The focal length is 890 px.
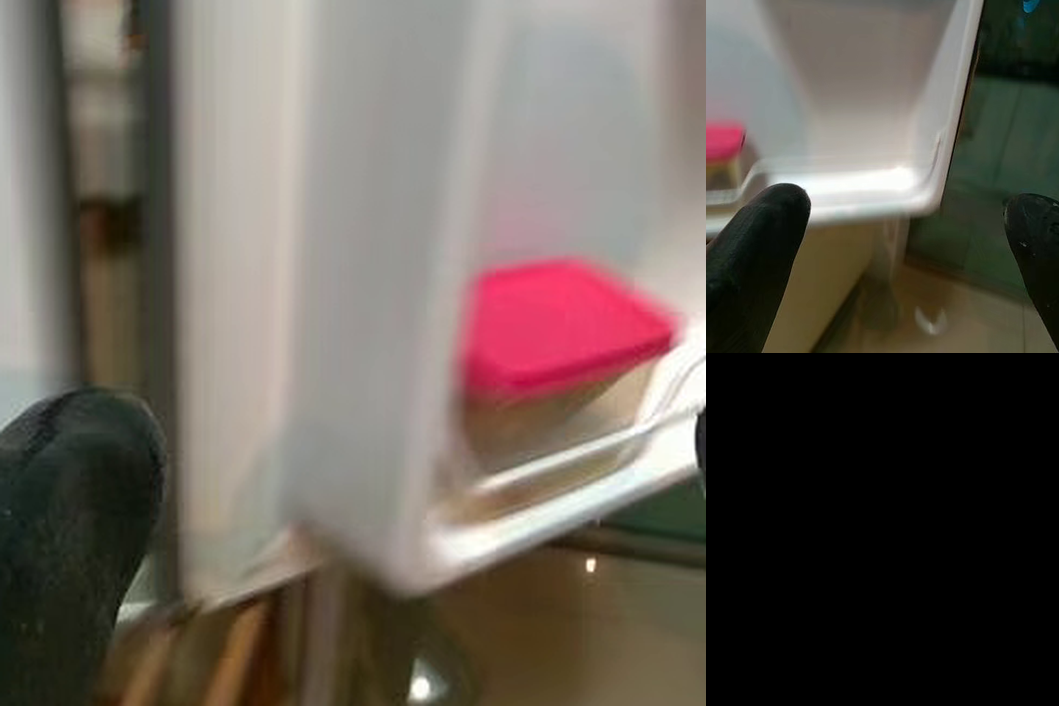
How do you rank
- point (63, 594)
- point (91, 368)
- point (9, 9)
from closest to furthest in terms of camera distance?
point (63, 594) → point (9, 9) → point (91, 368)

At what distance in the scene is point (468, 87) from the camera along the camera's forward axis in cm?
20.5

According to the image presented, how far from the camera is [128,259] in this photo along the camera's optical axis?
0.246m

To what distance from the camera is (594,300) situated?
296 millimetres

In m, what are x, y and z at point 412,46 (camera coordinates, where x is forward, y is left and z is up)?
(0.203, -0.014, 0.071)

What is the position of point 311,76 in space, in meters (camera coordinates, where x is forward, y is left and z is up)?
(0.210, 0.010, 0.066)

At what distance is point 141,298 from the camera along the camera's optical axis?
0.251 meters

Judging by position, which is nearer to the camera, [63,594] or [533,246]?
[63,594]

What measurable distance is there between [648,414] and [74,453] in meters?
0.273

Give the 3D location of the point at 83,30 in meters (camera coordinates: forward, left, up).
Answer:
(0.211, 0.065, 0.077)

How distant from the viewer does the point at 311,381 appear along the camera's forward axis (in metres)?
0.253

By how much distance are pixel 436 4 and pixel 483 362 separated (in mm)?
101

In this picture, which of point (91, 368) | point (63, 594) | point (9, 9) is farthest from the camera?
point (91, 368)

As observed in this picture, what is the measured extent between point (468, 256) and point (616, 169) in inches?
4.18

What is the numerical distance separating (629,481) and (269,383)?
0.125 meters

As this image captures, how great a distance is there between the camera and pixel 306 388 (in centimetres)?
25.4

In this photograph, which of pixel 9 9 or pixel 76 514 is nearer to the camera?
pixel 76 514

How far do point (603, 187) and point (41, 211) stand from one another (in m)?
0.185

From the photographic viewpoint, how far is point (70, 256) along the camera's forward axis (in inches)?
9.69

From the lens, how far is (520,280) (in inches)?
11.69

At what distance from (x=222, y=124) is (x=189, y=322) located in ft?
0.192

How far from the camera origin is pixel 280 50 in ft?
0.680
